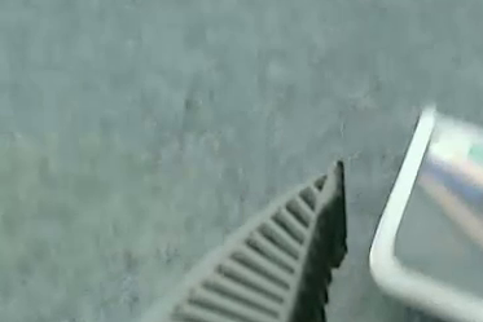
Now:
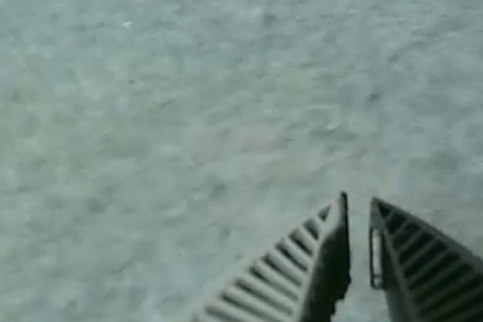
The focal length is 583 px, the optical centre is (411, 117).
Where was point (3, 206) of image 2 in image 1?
out of view
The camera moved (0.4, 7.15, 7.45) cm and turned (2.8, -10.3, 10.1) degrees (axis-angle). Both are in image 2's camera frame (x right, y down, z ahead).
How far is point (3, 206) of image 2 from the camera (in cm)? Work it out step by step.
Match in image 1: out of view, so can't triangulate
Depth ≈ 22.5 cm
